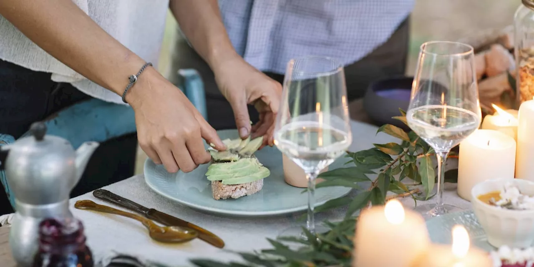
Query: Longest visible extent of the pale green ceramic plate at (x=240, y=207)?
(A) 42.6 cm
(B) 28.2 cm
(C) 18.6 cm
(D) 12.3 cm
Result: B
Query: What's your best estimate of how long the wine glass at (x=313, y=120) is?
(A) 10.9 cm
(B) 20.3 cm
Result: B
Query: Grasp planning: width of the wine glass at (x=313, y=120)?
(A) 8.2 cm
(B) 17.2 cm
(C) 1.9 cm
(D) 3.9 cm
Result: A
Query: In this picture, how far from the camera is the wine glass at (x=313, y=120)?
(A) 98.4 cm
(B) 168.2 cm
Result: A
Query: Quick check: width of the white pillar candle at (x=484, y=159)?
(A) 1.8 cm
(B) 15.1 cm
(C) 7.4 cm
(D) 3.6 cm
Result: C
